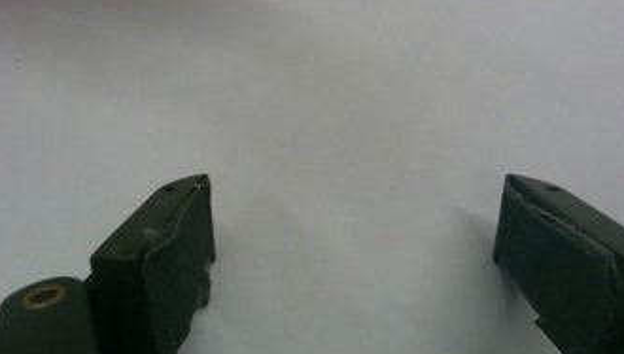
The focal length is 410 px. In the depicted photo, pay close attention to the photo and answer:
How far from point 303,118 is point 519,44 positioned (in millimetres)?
92

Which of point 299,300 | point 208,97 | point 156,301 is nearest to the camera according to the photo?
point 156,301

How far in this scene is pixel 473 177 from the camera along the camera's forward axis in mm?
130

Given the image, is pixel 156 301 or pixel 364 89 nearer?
pixel 156 301

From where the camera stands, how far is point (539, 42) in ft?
0.524

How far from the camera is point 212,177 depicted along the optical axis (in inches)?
5.08

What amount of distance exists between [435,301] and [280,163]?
0.062 meters

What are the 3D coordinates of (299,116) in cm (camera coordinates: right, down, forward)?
(-0.4, -2.1, 14.1)

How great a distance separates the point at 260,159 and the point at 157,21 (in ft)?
0.245

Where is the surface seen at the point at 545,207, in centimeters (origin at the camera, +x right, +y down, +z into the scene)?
(4.7, 0.6, 8.0)

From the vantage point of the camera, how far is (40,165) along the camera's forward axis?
12.9 cm

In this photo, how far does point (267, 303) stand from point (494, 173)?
8.2cm

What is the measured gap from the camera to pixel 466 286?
0.373ft

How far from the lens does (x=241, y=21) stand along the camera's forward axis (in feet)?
0.529

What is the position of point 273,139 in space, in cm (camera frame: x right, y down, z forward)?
(-1.3, -1.2, 13.6)

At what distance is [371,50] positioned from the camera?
15.6 centimetres

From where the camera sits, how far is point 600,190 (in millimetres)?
129

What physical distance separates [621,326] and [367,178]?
0.077 metres

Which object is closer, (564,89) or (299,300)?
(299,300)

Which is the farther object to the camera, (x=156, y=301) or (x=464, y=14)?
(x=464, y=14)

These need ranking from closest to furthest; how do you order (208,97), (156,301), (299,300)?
(156,301), (299,300), (208,97)

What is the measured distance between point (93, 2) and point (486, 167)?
0.161 meters

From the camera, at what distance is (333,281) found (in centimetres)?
11.4
